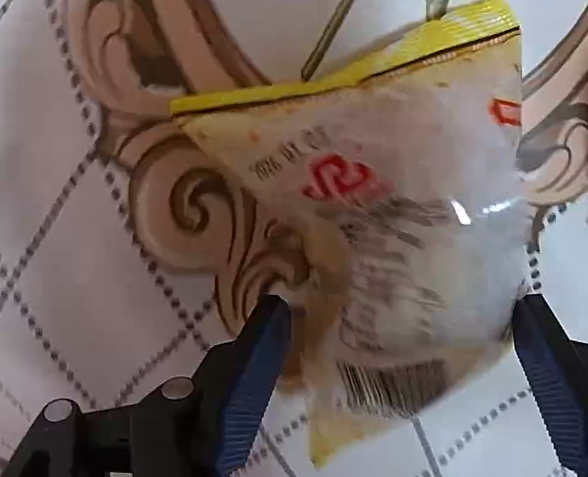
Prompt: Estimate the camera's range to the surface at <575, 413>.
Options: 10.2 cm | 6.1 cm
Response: 6.1 cm

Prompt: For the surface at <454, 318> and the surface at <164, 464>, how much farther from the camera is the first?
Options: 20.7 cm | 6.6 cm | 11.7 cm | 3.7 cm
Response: 3.7 cm

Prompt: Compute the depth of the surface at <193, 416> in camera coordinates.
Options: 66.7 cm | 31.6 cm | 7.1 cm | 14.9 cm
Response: 7.1 cm

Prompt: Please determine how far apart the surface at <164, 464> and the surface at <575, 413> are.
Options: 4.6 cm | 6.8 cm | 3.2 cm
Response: 6.8 cm

